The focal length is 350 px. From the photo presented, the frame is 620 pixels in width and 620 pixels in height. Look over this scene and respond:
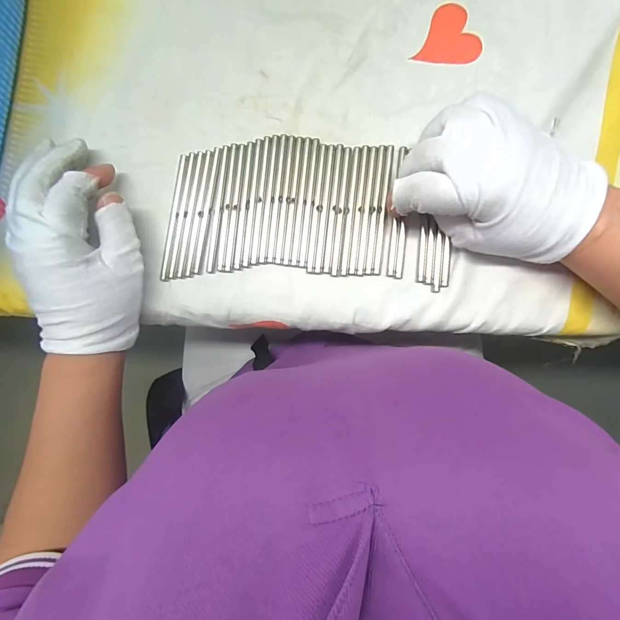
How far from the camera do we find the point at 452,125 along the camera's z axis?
20.3 centimetres

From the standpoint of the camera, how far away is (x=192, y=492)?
0.544ft

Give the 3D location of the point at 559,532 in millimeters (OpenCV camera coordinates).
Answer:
(98, 87, 138)

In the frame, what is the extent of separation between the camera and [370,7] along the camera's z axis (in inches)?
9.76

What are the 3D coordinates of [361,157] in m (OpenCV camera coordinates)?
(0.037, -0.110, 0.253)

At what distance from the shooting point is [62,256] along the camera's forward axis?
20.9cm

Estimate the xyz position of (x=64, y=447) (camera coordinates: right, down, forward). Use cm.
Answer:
(-16.6, 9.3, 23.6)

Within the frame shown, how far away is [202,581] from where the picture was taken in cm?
13.8

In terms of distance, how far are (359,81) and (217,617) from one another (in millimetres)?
312

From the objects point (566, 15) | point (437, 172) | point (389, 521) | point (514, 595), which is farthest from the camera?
point (566, 15)

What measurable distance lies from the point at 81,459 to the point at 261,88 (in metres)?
0.293

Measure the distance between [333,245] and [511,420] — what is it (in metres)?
0.154

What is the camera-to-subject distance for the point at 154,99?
256mm

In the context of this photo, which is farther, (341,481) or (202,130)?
(202,130)

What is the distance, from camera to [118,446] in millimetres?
268

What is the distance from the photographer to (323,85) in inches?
9.92

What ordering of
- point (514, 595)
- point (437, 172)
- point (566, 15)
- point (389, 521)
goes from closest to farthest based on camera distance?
1. point (514, 595)
2. point (389, 521)
3. point (437, 172)
4. point (566, 15)

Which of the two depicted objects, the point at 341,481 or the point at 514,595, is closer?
the point at 514,595

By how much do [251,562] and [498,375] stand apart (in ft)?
0.547

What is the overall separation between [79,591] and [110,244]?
183 millimetres

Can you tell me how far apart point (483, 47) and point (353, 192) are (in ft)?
0.454

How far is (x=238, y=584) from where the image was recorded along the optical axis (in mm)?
136

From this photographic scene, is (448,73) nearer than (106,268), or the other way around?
(106,268)
